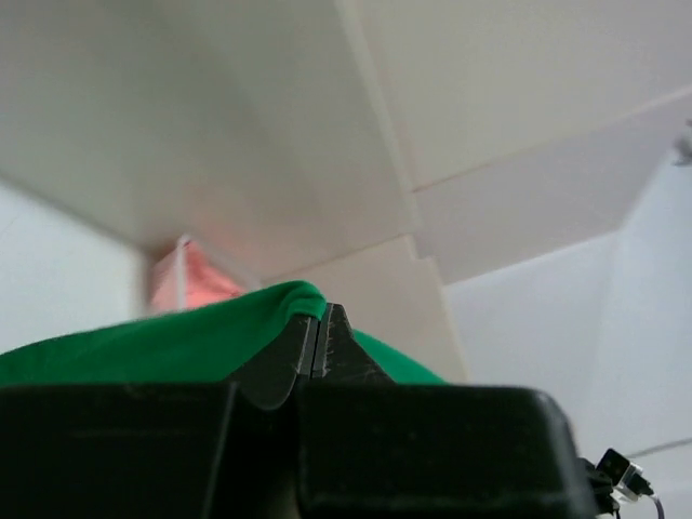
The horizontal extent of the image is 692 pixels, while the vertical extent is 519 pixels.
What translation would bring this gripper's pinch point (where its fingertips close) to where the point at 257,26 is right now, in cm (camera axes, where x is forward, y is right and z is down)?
(34.5, -8.9, -29.5)

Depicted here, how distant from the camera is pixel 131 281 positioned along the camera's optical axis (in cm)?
79.4

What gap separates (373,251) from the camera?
1052mm

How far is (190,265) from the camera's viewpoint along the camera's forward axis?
849mm

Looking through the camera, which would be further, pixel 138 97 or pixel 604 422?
pixel 604 422

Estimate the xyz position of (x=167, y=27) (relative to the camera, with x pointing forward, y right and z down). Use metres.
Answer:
(0.474, -0.193, -0.266)

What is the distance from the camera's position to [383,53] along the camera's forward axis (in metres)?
0.61

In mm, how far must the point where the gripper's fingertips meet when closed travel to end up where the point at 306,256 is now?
901

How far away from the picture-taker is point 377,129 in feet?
2.28

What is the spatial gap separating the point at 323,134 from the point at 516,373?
3.755 feet

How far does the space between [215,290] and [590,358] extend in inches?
48.13

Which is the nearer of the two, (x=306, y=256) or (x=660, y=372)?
(x=306, y=256)

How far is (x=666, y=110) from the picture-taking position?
2.950 ft

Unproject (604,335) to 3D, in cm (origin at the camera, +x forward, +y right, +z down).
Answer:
(140.4, 89.3, 24.1)

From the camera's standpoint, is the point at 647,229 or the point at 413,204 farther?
the point at 647,229

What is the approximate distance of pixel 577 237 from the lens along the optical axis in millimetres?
1452

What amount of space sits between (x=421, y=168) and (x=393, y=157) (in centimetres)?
13.8

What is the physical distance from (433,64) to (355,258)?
20.24 inches

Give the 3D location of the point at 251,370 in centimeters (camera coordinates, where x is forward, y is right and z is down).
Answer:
(8.6, -1.8, 2.2)

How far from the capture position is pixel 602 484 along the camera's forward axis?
0.54 meters

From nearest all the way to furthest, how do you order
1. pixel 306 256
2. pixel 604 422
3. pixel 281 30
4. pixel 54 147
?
1. pixel 281 30
2. pixel 54 147
3. pixel 306 256
4. pixel 604 422

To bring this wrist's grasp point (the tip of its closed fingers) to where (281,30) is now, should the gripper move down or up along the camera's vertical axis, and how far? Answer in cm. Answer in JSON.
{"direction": "up", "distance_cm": 29.7}

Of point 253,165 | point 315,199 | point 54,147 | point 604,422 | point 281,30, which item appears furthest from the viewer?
point 604,422

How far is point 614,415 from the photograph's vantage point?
1.32 meters

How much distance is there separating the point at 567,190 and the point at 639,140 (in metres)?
0.20

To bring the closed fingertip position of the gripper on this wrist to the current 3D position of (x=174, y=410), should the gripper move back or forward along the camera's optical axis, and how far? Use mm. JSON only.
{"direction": "back", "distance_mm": 117}

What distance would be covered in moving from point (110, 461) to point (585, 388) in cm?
161.8
